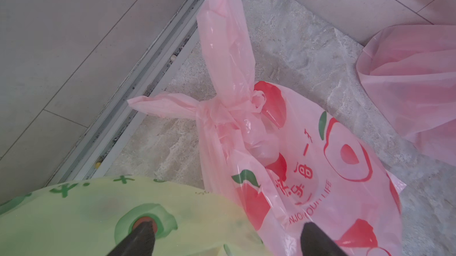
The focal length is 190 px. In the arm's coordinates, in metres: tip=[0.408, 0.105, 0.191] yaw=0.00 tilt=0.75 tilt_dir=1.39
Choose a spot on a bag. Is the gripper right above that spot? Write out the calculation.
Bag: at (434, 72)
Spot straight below the gripper: (208, 193)
Error right in the picture ≈ 0.263 m
Error up in the picture ≈ 0.136 m
Picture right, in the arm's axes = (cos(yaw), sin(yaw)) = (cos(0.00), sin(0.00)) = (1.000, 0.000)
Picture up, in the arm's axes = (-sin(yaw), cos(yaw)) = (0.000, 1.000)
Move = error right × picture right + error up × picture up = 0.263 × (1.000, 0.000) + 0.136 × (0.000, 1.000) = (0.263, 0.136) m
New position = tip + move = (0.408, 0.105) + (0.263, 0.136) = (0.671, 0.241) m
Length of the move = √(0.263² + 0.136²) = 0.296 m
Lined up (within 0.02 m)? 0.296 ≥ 0.02, so no
